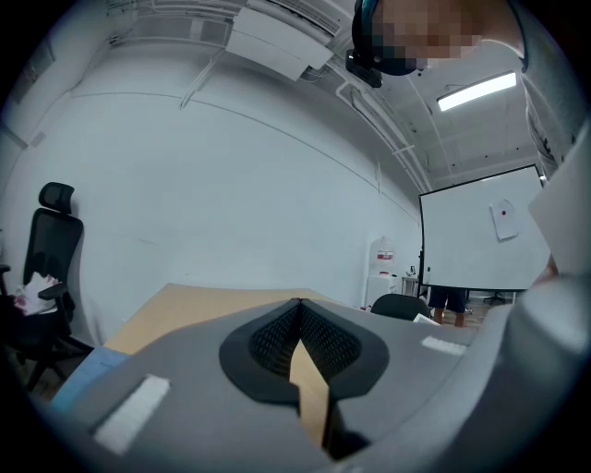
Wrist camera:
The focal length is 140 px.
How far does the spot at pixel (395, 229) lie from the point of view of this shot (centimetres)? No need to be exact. Depth: 208 centimetres.
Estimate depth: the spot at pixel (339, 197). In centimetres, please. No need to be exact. Roughly 138 centimetres.
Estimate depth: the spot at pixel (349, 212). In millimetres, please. About 1444 millimetres.
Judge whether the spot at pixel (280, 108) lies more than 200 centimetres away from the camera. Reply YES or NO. NO
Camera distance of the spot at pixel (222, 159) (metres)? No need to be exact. I'd estimate 0.82 metres.
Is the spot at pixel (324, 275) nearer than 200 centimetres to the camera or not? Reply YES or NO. YES
